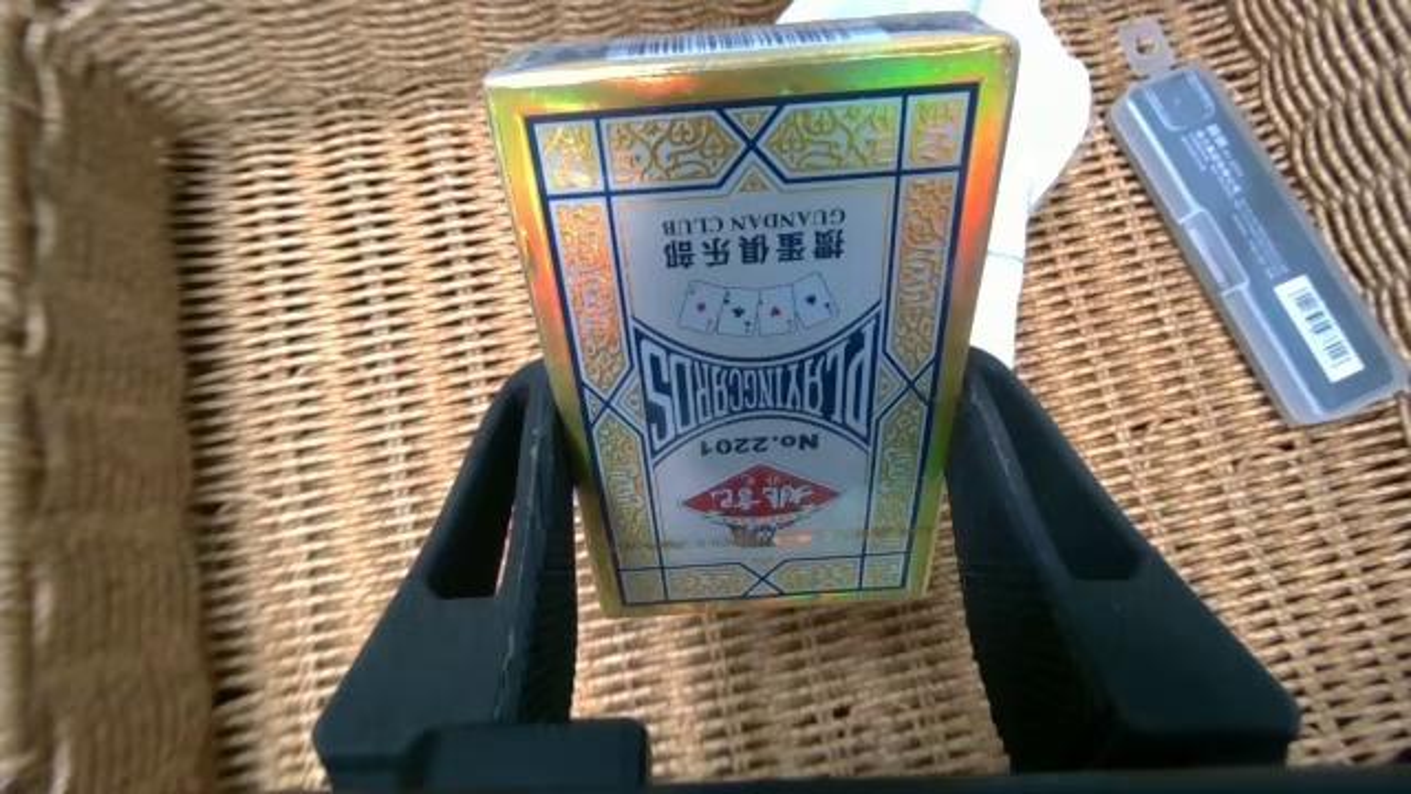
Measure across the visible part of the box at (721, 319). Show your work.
True span ~ 5.9 cm
Edges: (542, 333), (973, 301)
Span in pixels = sqrt((973 - 542)**2 + (333 - 301)**2) = 432 px
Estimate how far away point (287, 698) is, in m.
0.201
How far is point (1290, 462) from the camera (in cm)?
23.0
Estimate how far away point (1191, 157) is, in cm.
23.8
